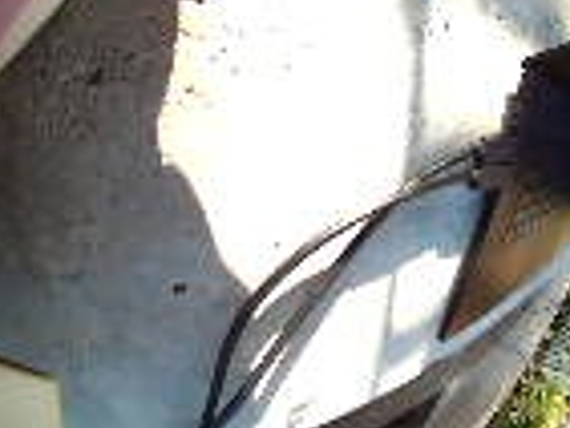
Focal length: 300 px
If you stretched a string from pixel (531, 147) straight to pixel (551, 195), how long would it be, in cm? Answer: 10.2 cm
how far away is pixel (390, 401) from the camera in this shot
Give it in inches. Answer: 55.6 in
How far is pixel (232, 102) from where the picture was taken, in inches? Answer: 4.0 in
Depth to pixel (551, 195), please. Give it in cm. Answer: 22.3 cm
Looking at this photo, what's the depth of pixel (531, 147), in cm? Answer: 16.9 cm
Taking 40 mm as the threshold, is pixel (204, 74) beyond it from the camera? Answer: yes
